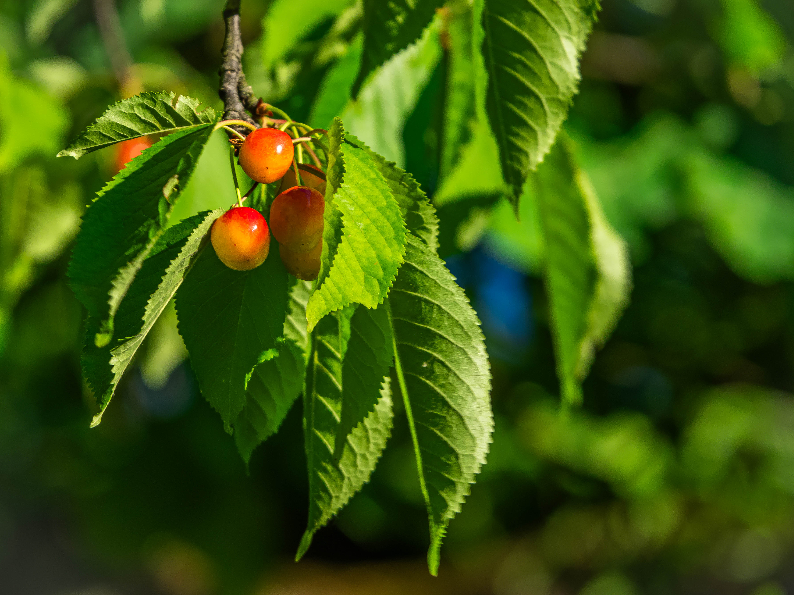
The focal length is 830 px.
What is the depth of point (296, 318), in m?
0.28
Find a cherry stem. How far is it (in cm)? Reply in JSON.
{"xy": [235, 175], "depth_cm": 24.0}
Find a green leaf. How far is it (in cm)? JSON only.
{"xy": [441, 382], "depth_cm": 26.0}
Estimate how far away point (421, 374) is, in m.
0.26
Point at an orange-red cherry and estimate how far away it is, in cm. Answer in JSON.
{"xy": [298, 218], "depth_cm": 23.8}
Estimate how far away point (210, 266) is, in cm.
25.1
